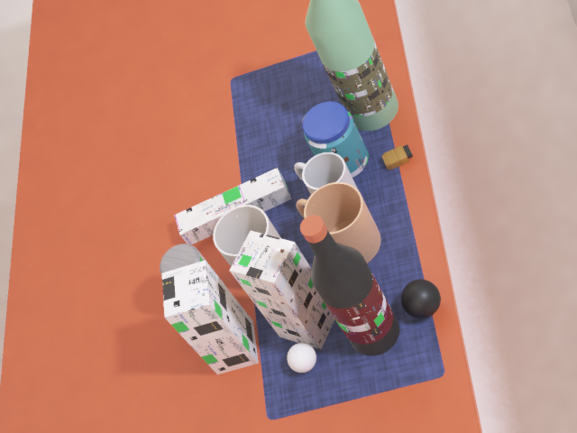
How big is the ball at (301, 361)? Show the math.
Actual size ≈ 4.1 cm
Endpoints: (301, 343), (301, 372)
Size in pixels = 372 - 343 = 29 px
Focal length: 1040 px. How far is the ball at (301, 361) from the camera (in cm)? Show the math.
Distance from the camera = focal length · actual size / size in pixels = 1040 · 4.1 / 29 = 147.0 cm
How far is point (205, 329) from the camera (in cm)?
145.8
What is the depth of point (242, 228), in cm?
162.6
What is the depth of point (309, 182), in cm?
163.2
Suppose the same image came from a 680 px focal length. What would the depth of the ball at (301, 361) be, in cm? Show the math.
Distance from the camera = focal length · actual size / size in pixels = 680 · 4.1 / 29 = 96.1 cm
